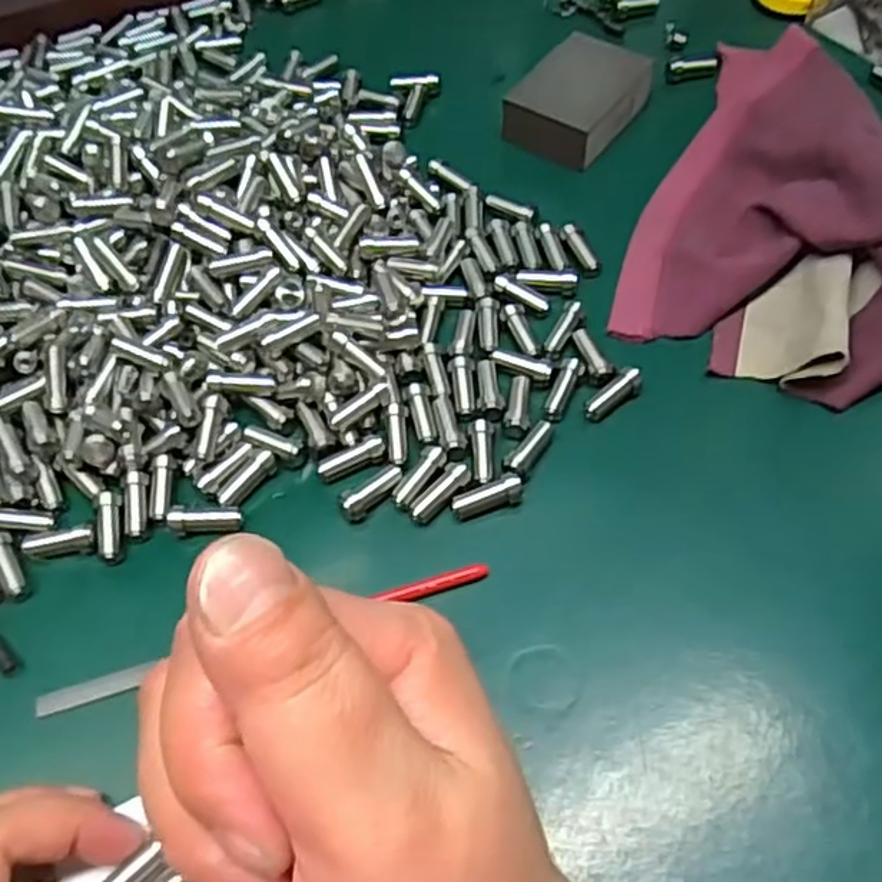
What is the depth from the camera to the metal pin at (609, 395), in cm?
34.4
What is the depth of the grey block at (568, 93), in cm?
43.4
